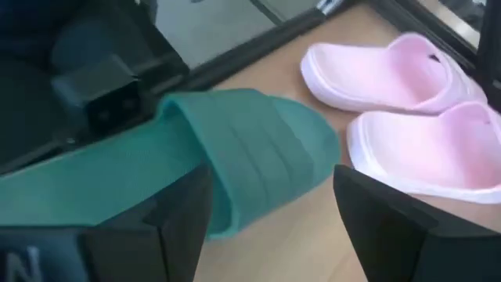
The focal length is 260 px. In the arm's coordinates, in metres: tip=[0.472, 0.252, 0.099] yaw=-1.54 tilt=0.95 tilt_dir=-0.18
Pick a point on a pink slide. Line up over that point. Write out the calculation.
Pink slide: at (362, 78)
Spot straight below the gripper: (244, 212)
Gap right in the image ~ 0.138 m
Gap up in the image ~ 0.165 m
Image right, in the arm's axes = (cos(yaw), sin(yaw)) = (cos(-1.54), sin(-1.54)) = (0.031, -1.000)
Image up, in the arm's axes = (-sin(yaw), cos(yaw)) = (1.000, 0.031)
Move = gap right * image right + gap up * image up = 0.138 * (0.031, -1.000) + 0.165 * (1.000, 0.031) = (0.169, -0.133) m
Goal = tip + move = (0.472, 0.252) + (0.169, -0.133) = (0.641, 0.119) m
Distance to move = sqrt(0.169**2 + (-0.133)**2) = 0.215 m
Lined up to begin with (within 0.02 m)? 0.215 >= 0.02, so no
